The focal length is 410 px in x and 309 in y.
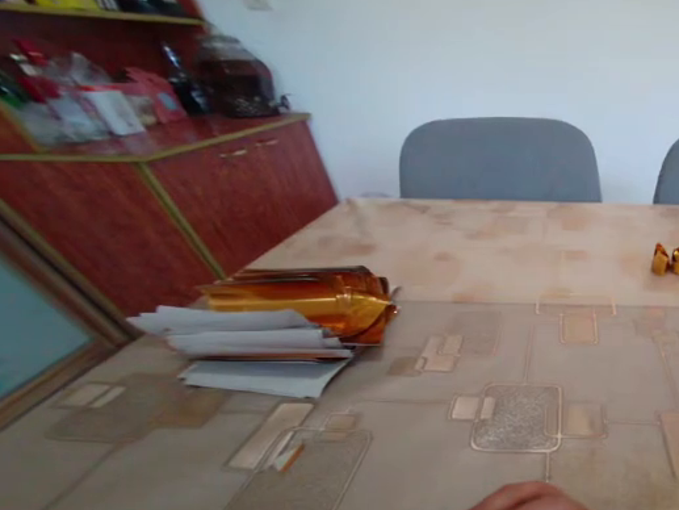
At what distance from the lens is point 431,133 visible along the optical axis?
33.87 inches

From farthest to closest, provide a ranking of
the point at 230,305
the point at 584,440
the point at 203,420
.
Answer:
the point at 230,305 → the point at 203,420 → the point at 584,440

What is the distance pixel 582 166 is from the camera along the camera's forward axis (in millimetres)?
765

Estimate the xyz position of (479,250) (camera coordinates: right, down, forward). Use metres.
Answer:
(0.178, -0.013, 0.579)

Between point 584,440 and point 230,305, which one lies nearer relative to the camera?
point 584,440

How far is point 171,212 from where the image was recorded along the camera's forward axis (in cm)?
142.1

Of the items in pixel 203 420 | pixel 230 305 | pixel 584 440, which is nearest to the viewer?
pixel 584 440

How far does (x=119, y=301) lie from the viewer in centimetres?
180.4

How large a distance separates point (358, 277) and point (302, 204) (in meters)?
1.469

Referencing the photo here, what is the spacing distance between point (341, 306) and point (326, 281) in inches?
1.45

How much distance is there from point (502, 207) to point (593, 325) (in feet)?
1.375

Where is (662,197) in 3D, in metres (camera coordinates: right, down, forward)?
(0.582, -0.169, 0.658)

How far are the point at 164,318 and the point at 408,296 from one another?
0.674 feet

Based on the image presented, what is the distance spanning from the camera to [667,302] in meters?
0.362

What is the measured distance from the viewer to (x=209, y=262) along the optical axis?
4.967 feet

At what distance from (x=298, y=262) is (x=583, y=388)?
43.9 cm

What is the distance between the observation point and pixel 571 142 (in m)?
0.761

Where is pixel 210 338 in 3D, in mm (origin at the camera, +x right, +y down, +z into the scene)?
(-94, 91, 419)

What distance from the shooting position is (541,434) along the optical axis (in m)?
0.266

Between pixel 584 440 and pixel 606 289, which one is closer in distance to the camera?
pixel 584 440

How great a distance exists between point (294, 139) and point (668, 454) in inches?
71.43

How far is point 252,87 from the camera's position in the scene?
5.760 feet
